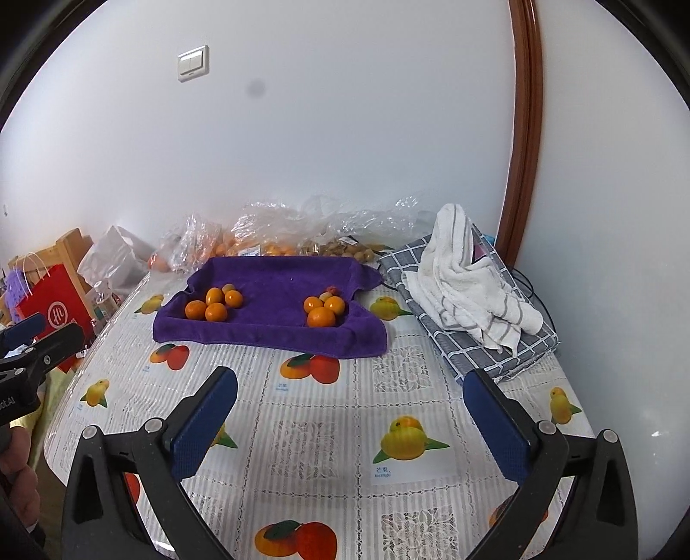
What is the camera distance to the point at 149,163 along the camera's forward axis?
20.35 inches

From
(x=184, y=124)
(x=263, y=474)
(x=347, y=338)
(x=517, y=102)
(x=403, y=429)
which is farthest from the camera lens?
(x=184, y=124)

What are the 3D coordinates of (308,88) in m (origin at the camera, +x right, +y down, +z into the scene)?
(-0.091, -0.446, 0.448)

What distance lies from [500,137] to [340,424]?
0.687m

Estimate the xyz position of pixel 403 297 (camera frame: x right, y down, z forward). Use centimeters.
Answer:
(9.1, 0.7, 44.8)

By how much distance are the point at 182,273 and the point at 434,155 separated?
25.83 inches

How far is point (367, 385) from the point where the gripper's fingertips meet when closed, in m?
0.224

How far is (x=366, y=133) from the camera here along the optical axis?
513mm

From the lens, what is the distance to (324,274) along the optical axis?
528mm

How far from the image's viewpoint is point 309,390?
33.0 centimetres

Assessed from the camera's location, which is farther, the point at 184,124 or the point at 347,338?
the point at 184,124

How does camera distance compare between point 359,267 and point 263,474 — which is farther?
point 359,267

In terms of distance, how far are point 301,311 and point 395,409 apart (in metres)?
0.229

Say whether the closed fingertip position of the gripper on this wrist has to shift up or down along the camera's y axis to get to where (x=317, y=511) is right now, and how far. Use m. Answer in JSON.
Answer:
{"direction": "down", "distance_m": 0.185}

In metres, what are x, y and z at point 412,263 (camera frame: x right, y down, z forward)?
(0.119, -0.057, 0.505)

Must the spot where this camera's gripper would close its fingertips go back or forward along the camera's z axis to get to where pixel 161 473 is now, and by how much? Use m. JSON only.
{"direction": "back", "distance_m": 0.086}

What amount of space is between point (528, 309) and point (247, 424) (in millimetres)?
442

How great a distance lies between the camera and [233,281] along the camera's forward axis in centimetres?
51.6

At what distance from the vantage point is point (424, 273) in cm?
44.9

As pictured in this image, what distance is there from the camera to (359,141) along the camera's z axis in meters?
0.524

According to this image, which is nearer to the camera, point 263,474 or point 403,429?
point 263,474

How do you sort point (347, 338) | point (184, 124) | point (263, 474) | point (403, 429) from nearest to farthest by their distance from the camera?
point (263, 474) < point (403, 429) < point (347, 338) < point (184, 124)

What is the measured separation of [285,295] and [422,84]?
54.2 centimetres

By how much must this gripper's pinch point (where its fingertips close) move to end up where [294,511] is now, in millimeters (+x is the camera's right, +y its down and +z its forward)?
(-58, 187, 69)

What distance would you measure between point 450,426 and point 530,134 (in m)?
0.633

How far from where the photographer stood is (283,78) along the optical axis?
43.0 centimetres

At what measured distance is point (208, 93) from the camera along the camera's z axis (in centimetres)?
42.9
